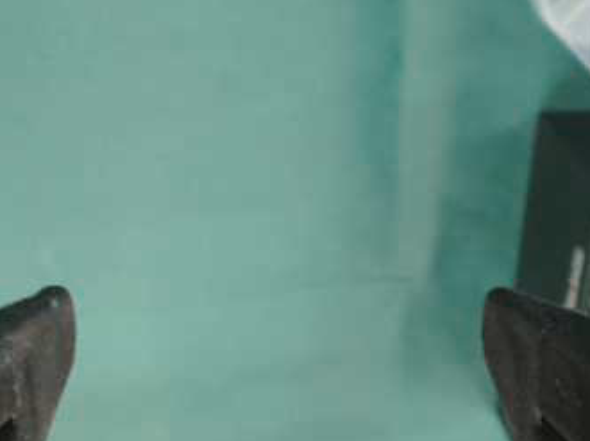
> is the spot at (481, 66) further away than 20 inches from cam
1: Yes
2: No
2: No
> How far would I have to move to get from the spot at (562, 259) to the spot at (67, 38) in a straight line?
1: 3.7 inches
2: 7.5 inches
2: 7.5 inches
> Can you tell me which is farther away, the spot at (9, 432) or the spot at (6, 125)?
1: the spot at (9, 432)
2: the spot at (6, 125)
2: the spot at (6, 125)
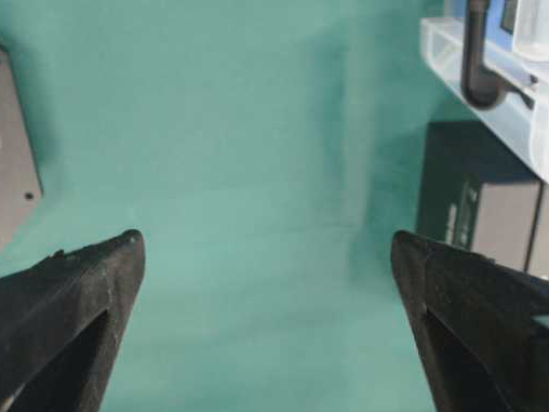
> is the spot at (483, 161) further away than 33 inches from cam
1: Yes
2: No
2: No
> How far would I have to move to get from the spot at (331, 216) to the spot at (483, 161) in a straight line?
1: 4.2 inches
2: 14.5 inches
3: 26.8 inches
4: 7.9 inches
1: 4.2 inches
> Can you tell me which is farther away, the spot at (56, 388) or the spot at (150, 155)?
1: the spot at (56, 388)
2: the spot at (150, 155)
2: the spot at (150, 155)
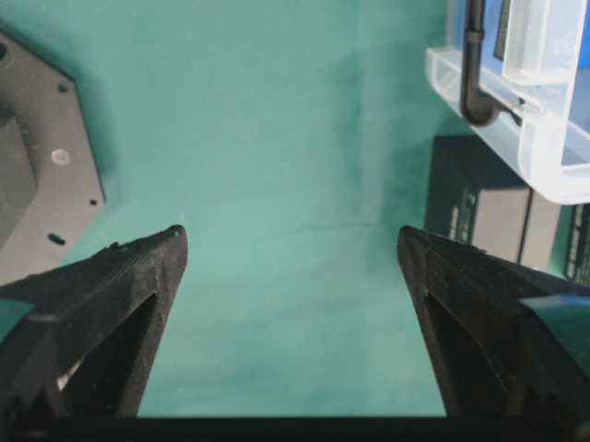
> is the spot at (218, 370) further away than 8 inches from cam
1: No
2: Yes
2: Yes
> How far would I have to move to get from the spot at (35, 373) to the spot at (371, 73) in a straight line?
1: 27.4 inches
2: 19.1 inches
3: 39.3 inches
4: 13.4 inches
4: 13.4 inches
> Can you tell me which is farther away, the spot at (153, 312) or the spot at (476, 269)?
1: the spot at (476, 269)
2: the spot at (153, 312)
2: the spot at (153, 312)
